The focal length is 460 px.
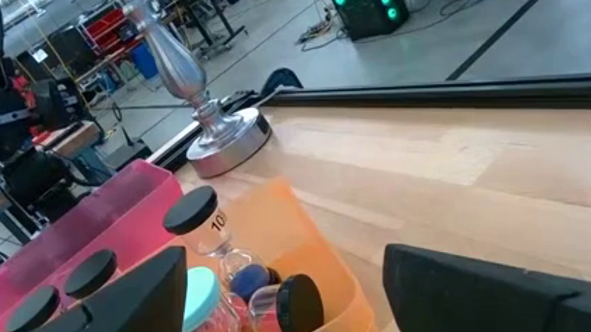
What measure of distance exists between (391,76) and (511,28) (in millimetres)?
668

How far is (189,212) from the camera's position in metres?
0.319

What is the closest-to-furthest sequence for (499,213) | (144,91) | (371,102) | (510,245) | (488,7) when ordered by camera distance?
(510,245), (499,213), (371,102), (488,7), (144,91)

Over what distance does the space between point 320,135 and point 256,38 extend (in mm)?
4840

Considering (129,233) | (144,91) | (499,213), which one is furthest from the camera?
(144,91)

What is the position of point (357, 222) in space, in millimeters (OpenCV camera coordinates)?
(52, 48, 392)

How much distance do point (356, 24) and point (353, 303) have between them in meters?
3.715

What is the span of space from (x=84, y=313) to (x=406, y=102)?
48.5 cm

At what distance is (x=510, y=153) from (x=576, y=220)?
0.092 meters

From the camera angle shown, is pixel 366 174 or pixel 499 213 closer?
pixel 499 213

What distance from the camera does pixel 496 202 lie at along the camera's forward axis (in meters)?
0.332

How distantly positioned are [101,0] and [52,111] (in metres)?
4.450

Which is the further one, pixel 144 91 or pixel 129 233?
pixel 144 91

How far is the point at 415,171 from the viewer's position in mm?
413

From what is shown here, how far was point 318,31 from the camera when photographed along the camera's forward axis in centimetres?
451.0

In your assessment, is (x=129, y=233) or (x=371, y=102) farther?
(x=371, y=102)

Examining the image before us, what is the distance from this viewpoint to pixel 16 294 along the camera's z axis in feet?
1.808

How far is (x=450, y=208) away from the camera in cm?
35.1

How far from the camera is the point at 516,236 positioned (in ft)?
0.983

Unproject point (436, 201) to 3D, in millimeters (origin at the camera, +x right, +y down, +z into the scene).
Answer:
(108, 28, 365)

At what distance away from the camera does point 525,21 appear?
8.424 feet

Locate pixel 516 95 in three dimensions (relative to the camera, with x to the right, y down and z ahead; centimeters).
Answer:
(18.8, -5.9, 41.3)

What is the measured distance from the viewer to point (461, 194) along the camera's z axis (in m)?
0.359
